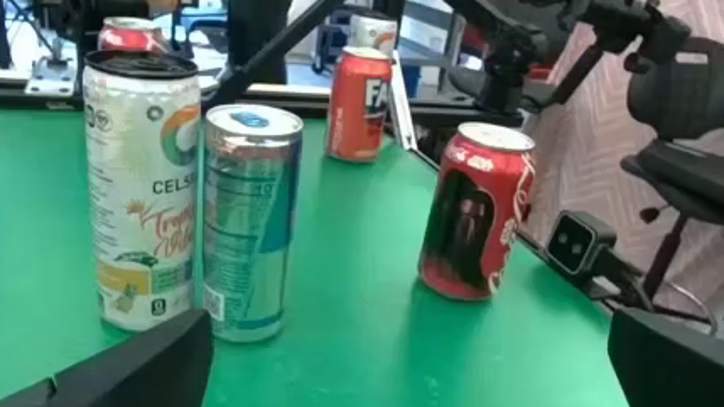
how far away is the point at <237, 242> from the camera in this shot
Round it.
From the look of it, the point at <237, 242> is 30 cm from the camera.
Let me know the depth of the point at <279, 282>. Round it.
The camera sees the point at <279, 282> at a depth of 33 cm.
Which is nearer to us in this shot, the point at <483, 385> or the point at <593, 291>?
Comparing the point at <483, 385> and the point at <593, 291>, the smaller distance from the camera belongs to the point at <483, 385>.
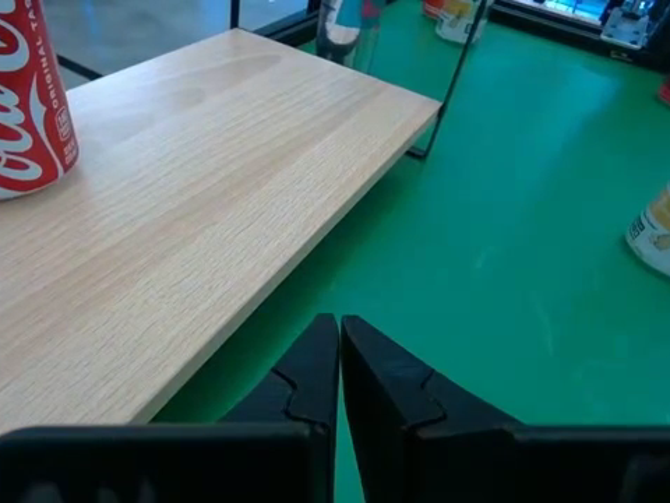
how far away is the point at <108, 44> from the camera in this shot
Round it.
From the look of it, the point at <108, 44> is 214 cm from the camera.
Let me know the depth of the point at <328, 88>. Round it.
The camera sees the point at <328, 88> at a depth of 34 cm.
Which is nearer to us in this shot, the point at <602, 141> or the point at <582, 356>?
Comparing the point at <602, 141> and the point at <582, 356>, the smaller distance from the camera belongs to the point at <582, 356>.
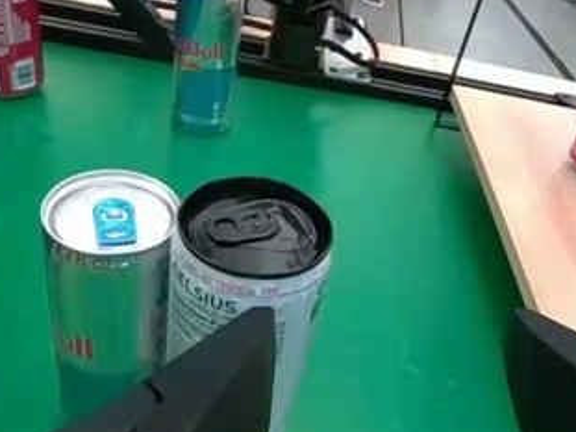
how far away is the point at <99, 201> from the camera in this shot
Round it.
From the look of it, the point at <99, 201> is 24 cm from the camera.
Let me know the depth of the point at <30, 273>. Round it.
The camera sees the point at <30, 273> at a depth of 39 cm.
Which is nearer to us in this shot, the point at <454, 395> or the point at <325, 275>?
Comparing the point at <454, 395> and the point at <325, 275>, the smaller distance from the camera belongs to the point at <325, 275>.
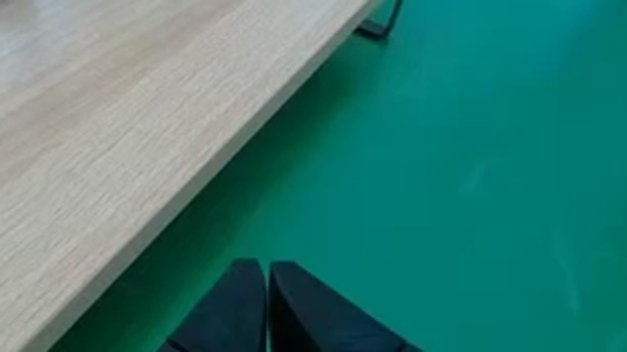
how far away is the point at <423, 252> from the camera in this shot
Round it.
From the look of it, the point at <423, 252> is 27 cm from the camera.
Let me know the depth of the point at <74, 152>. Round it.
The camera sees the point at <74, 152> at a depth of 20 cm.
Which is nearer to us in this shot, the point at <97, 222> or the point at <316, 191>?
Comparing the point at <97, 222> and the point at <316, 191>, the smaller distance from the camera belongs to the point at <97, 222>.
